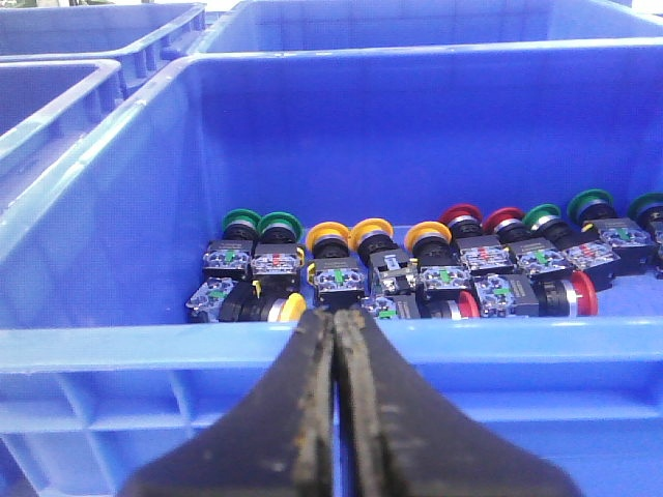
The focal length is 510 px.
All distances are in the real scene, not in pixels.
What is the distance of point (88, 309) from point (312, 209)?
0.825 feet

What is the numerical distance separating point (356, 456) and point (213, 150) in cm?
36.8

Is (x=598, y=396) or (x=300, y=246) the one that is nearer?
(x=598, y=396)

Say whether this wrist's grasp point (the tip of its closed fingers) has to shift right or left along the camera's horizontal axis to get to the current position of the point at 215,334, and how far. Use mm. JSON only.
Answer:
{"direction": "left", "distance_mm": 30}

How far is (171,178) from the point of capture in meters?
0.335

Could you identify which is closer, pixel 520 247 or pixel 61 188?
pixel 61 188

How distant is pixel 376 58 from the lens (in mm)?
389

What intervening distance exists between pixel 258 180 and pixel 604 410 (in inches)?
13.23

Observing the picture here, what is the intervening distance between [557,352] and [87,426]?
13.0 centimetres

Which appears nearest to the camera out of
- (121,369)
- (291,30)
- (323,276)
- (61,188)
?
(121,369)

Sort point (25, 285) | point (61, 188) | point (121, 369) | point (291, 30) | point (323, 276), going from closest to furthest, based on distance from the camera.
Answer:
point (121, 369) → point (25, 285) → point (61, 188) → point (323, 276) → point (291, 30)

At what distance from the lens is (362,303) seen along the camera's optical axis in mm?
350

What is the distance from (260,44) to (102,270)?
0.508 metres

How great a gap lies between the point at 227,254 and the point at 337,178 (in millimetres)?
117

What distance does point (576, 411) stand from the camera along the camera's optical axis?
0.148 meters

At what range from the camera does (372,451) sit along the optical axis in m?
0.061

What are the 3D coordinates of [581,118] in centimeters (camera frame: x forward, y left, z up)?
(41.4, -20.0, 8.8)

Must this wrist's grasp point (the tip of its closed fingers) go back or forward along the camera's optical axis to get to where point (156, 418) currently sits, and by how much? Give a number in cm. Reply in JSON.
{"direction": "forward", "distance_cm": 3.1}

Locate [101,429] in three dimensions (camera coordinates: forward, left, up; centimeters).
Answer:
(14.8, 6.6, -5.8)

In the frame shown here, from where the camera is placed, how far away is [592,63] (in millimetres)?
393

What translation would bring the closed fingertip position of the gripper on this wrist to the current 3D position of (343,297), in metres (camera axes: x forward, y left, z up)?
(0.240, -0.008, -0.016)

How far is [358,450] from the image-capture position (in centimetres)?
7.5

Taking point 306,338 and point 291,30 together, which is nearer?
point 306,338

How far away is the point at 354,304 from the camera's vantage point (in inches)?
14.11

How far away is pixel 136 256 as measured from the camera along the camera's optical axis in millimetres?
275

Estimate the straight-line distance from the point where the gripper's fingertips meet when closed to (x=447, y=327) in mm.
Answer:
38

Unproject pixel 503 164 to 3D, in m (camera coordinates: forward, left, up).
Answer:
(0.433, -0.145, 0.054)
